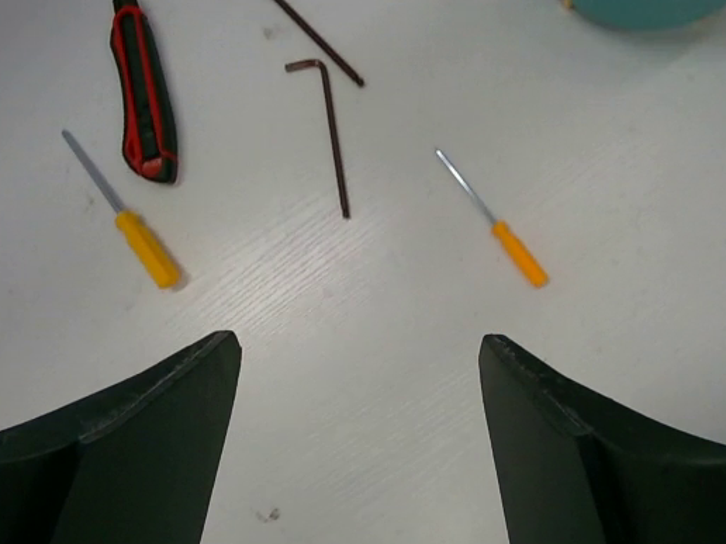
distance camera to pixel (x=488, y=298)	37.0 cm
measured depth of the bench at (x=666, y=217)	35.7 cm
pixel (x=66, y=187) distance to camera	43.8 cm
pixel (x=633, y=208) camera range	36.2 cm
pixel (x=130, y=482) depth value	8.7 cm
